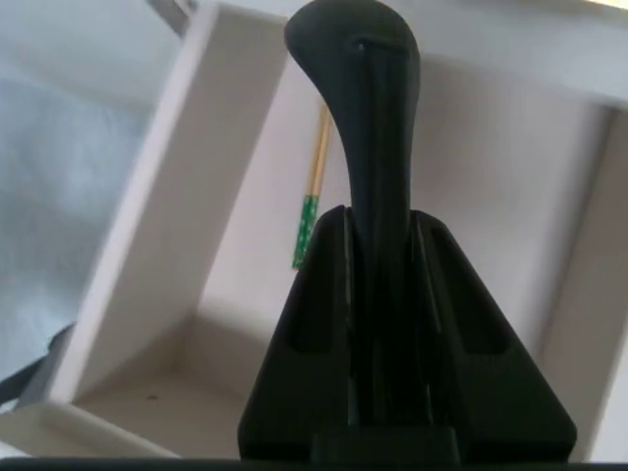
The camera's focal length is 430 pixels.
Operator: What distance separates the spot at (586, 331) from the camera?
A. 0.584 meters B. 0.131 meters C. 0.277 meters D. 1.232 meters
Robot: C
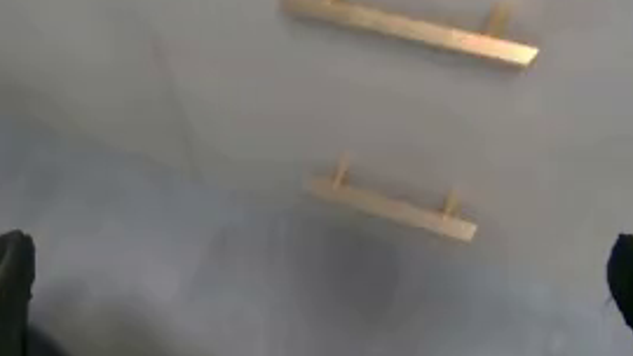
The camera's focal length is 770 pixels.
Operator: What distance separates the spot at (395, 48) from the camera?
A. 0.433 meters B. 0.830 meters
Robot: A
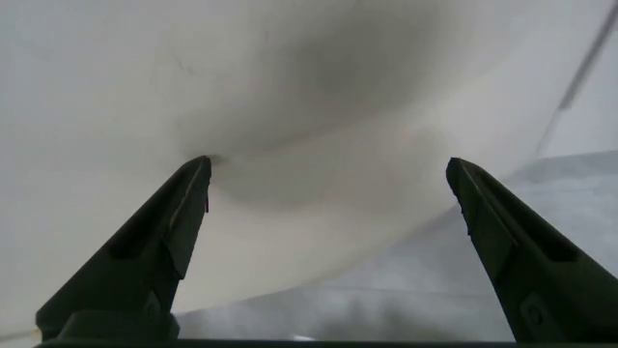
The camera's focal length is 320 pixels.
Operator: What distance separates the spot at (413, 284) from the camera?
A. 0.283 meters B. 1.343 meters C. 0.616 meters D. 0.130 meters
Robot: C
